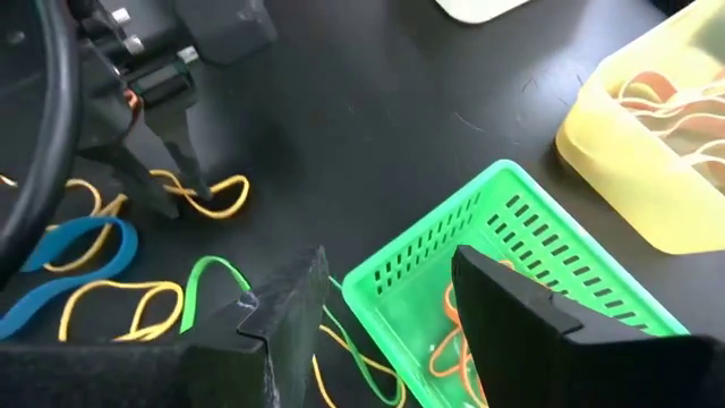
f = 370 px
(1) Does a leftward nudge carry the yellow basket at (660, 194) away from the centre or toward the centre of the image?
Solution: Toward the centre
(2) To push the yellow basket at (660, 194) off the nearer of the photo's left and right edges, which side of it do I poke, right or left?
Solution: Left
